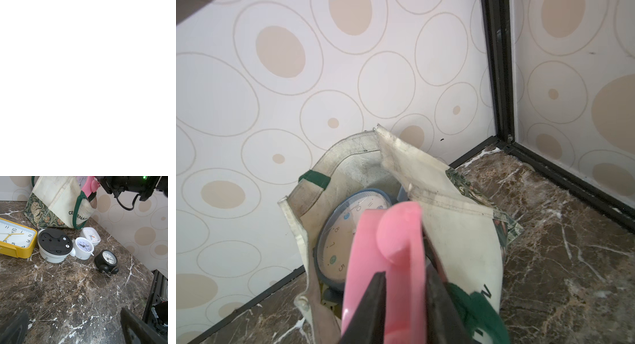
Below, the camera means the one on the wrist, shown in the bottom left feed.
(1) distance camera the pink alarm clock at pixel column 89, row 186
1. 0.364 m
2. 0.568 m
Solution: 1
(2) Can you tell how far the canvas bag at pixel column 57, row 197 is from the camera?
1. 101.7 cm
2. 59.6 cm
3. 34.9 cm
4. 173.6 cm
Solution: 3
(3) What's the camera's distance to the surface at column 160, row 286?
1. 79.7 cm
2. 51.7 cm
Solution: 2
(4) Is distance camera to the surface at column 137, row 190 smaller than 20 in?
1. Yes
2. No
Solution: 1
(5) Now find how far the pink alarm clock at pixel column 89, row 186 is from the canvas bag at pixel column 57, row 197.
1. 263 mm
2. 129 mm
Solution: 2
